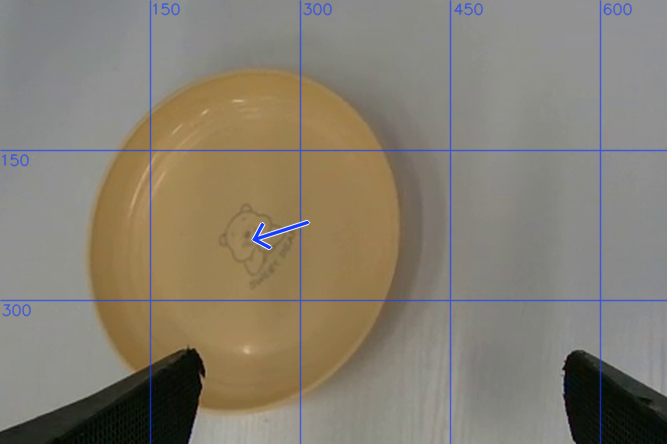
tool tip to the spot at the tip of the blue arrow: 23.2 centimeters.
